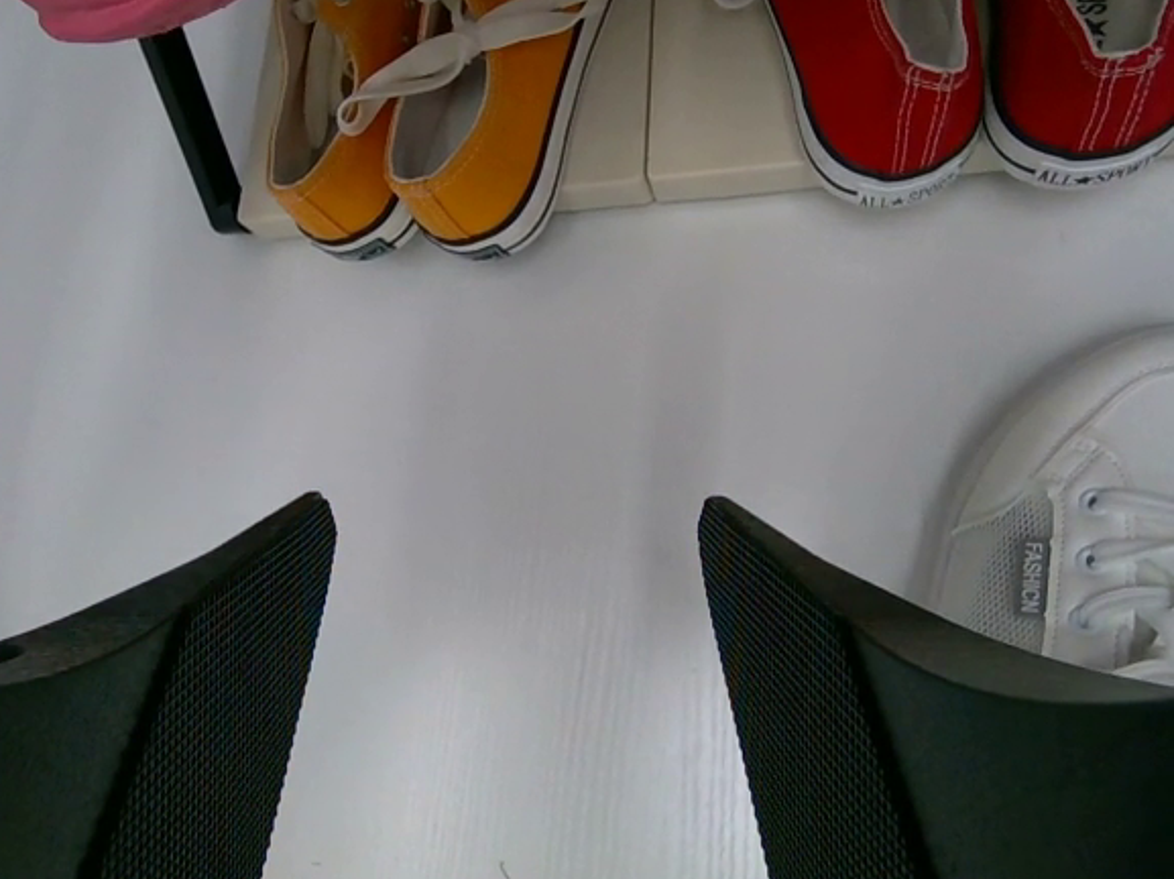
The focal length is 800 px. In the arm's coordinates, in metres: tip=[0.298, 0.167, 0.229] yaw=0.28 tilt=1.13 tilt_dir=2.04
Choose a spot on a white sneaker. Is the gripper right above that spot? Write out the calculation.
White sneaker: pixel (1054, 560)
Spot straight below the gripper: (701, 560)
Offset right in the picture ≈ 0.122 m
Offset up in the picture ≈ -0.004 m
Picture right, in the arm's axes = (cos(yaw), sin(yaw)) = (cos(0.28), sin(0.28)) = (0.961, 0.276)
Picture up, in the arm's axes = (-sin(yaw), cos(yaw)) = (-0.276, 0.961)
Move = offset right × picture right + offset up × picture up = 0.122 × (0.961, 0.276) + (-0.004) × (-0.276, 0.961) = (0.118, 0.030) m
Goal = tip + move = (0.298, 0.167) + (0.118, 0.030) = (0.416, 0.197) m
Distance to move = √(0.118² + 0.030²) = 0.122 m
Lined up (within 0.02 m)? 0.122 ≥ 0.02, so no
